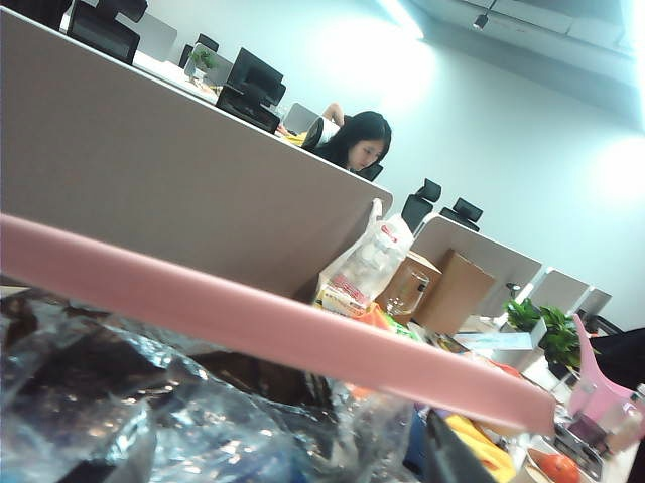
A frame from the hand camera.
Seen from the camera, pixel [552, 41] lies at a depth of 170.8 inches.
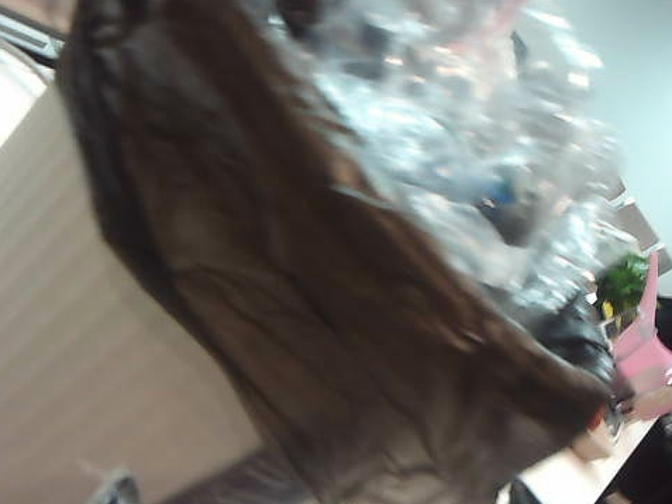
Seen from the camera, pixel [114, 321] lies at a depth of 7.3 inches.
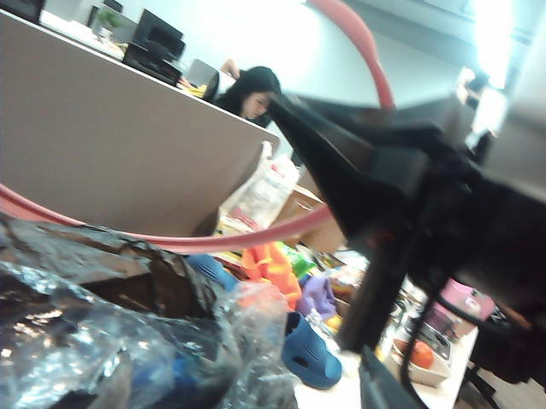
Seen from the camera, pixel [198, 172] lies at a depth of 33.0 inches.
